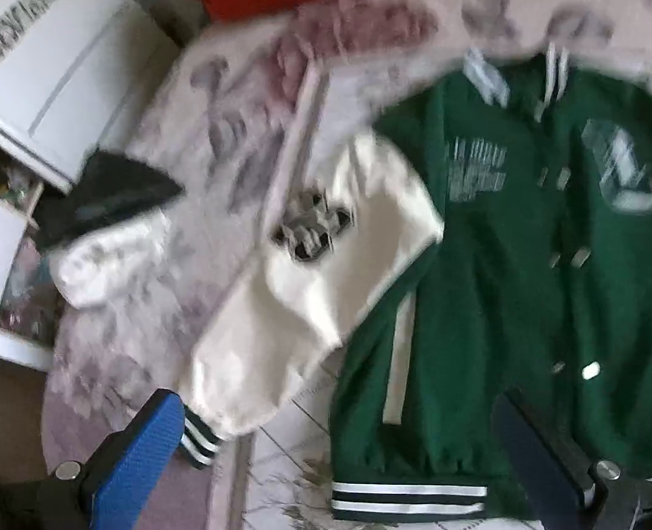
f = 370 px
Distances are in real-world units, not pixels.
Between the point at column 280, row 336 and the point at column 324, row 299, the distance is 0.072 m.
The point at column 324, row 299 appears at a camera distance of 0.420 m.
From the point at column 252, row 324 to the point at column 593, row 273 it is 0.417 m.
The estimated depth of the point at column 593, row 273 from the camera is 0.329 m.
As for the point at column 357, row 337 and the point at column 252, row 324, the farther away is the point at column 252, row 324.
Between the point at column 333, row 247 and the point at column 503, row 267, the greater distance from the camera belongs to the point at column 333, row 247.
